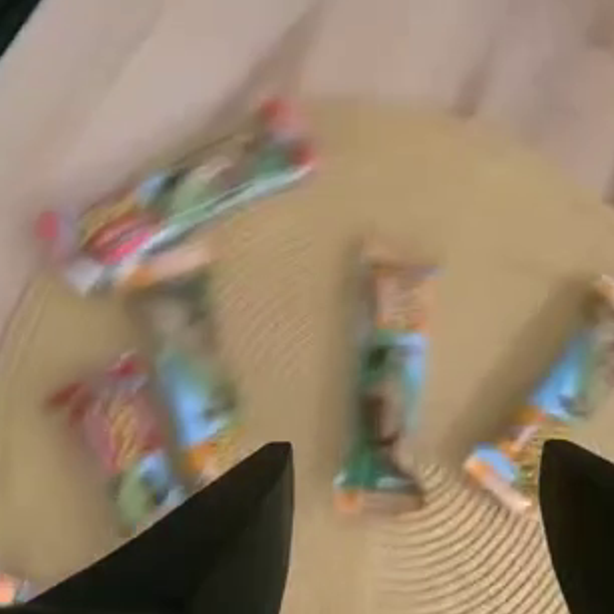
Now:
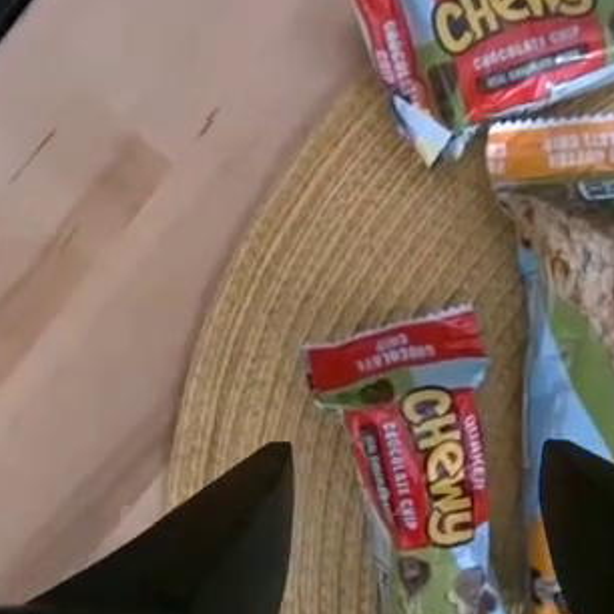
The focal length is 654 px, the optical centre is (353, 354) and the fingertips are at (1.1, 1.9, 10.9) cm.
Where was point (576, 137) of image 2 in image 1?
[162, 262]
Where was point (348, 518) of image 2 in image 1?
[78, 479]
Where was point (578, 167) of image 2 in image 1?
[166, 275]
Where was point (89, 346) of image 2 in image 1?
out of view
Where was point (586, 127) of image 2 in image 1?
[166, 256]
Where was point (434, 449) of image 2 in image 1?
[117, 420]
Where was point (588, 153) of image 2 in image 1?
[169, 268]
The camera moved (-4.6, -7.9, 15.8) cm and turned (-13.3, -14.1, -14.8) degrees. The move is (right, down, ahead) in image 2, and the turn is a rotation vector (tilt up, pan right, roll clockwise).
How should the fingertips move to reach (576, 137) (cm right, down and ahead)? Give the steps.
In image 1: (162, 262)
Lens distortion: small
With the camera's turn undone = (162, 262) rotated by (13.3, 14.1, 14.8) degrees = (370, 79)
Disparity in x = 370 - 576 = -206 px
Pixels from centre = 370 - 353 = 17 px
Depth = (focal length · move right - pixels from centre · move ahead) / disparity = (654 · (-4.6) - 17 · 15.8) / (-206) = (-3008.4 - 268.6) / (-206) = -3277 / (-206) = 15.9 cm
Right of the camera = (x - centre x) · depth / focal length = (576 - 353) · 15.9 / 654 = 5.4 cm
Down from the camera = (y - centre y) · depth / focal length = (137 - 354) · 15.9 / 654 = -5.3 cm
Offset = (right, down, depth) - fingertips = (5.4, -5.3, 15.9) - (1.1, 1.9, 10.9) = (4.3, -7.2, 5.0) cm
Would the fingertips close on that exact spot? no
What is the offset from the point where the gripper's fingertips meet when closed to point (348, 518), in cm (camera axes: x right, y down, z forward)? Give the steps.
In image 1: (78, 479)
Lens distortion: small
With the camera's turn undone = (78, 479) rotated by (13.3, 14.1, 14.8) degrees = (251, 275)
Disparity in y = 275 - 518 = -243 px
Pixels from centre = 275 - 354 = -79 px
Depth = (focal length · move down - pixels from centre · move ahead) / disparity = (654 · (-7.9) - (-79) · 15.8) / (-243) = (-5166.6 - (-1248.2)) / (-243) = -3918.4 / (-243) = 16.1 cm
Right of the camera = (x - centre x) · depth / focal length = (348 - 353) · 16.1 / 654 = -0.1 cm
Down from the camera = (y - centre y) · depth / focal length = (518 - 354) · 16.1 / 654 = 4.0 cm
Offset = (right, down, depth) - fingertips = (-0.1, 4.0, 16.1) - (1.1, 1.9, 10.9) = (-1.2, 2.1, 5.2) cm
Would the fingertips close on that exact spot? no
